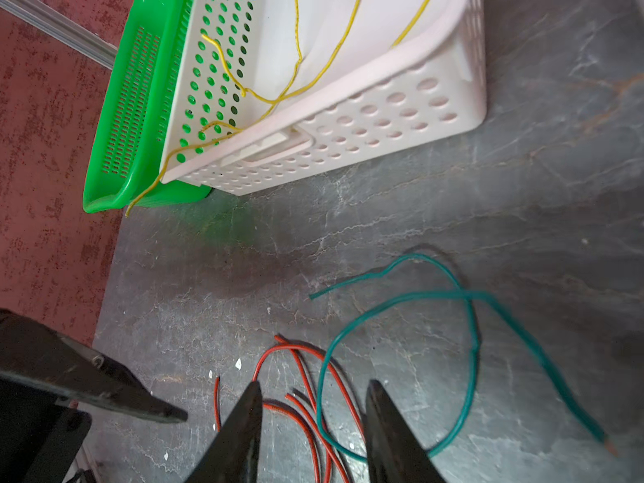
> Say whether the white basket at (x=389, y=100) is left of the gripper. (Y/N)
N
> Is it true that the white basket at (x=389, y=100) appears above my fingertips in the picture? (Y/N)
Y
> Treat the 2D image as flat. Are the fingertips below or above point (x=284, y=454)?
above
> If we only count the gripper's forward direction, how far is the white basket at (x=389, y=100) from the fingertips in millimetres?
approx. 87 mm
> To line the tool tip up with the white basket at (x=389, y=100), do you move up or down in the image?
up
